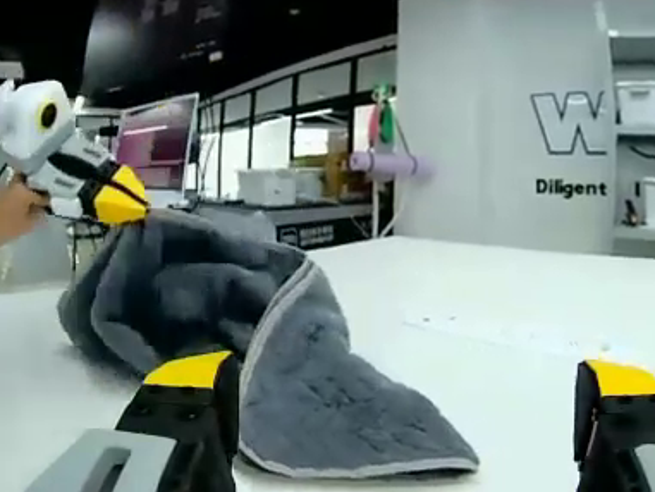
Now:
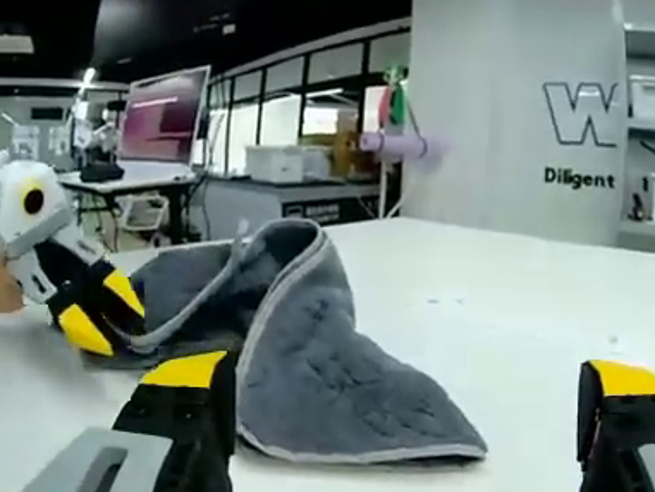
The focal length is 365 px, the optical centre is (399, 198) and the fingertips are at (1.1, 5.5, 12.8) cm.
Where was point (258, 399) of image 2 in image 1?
[257, 417]
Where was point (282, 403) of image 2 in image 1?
[281, 421]
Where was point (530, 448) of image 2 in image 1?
[521, 459]
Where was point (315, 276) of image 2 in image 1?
[309, 298]
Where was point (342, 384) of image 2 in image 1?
[338, 402]
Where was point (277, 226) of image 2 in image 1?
[271, 247]
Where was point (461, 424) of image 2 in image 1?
[453, 438]
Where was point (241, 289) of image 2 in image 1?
[239, 308]
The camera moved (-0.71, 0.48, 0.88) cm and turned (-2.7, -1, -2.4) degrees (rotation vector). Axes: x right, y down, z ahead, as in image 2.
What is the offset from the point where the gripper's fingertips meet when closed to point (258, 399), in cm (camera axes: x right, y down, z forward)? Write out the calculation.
Match in image 1: (257, 417)
Lens distortion: too large to triangulate
Depth ≈ 20.3 cm
Right of the camera ≈ -9.4 cm
Down from the camera ≈ 13.4 cm
From the fingertips = (right, down, depth) − fingertips = (-9.4, 13.4, 20.3) − (1.1, 5.5, 12.8) = (-10.5, 7.9, 7.5) cm
If I closed now, would that point be between the fingertips? no
